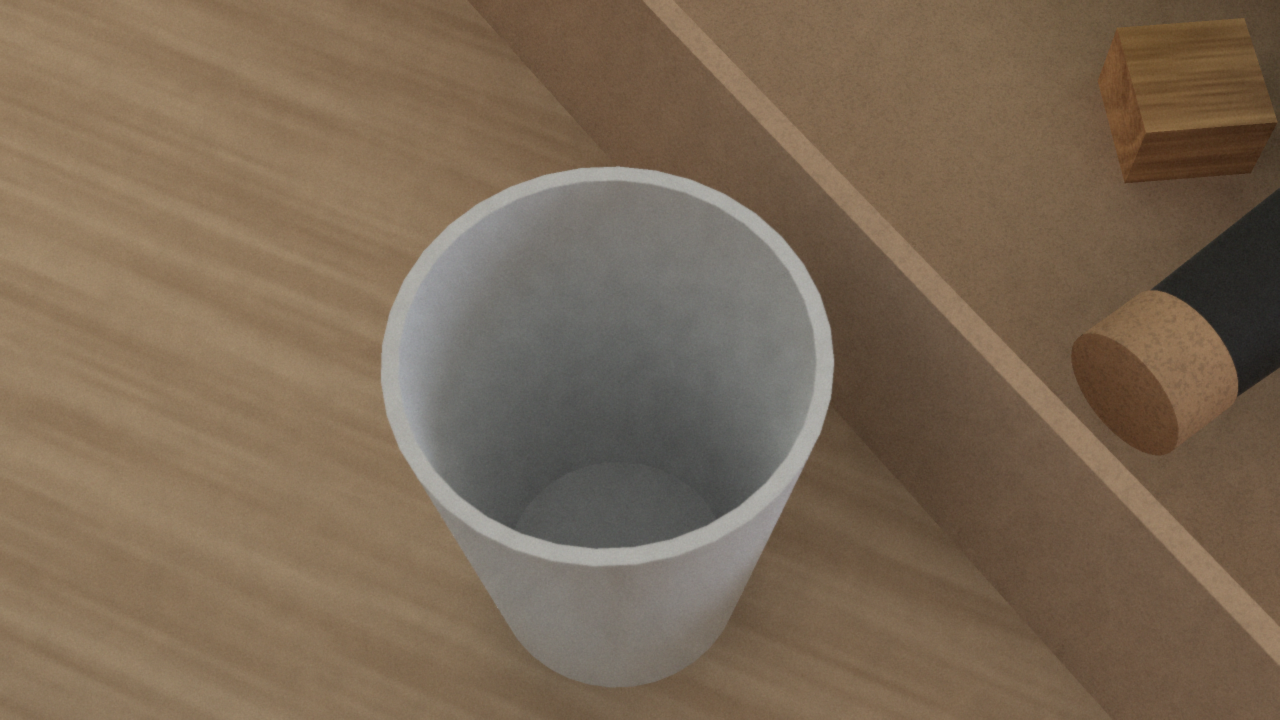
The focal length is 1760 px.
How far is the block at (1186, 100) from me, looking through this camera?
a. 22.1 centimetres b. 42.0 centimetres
b
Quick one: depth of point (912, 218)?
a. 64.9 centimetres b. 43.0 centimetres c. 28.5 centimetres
b
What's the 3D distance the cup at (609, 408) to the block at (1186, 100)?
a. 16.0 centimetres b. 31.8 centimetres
a
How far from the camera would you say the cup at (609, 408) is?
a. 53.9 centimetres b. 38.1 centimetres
b
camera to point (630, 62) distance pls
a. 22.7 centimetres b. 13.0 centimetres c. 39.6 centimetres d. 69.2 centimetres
c
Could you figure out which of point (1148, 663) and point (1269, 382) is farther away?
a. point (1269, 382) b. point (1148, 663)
a
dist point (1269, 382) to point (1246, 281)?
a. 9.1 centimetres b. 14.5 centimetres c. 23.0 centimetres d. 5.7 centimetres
d
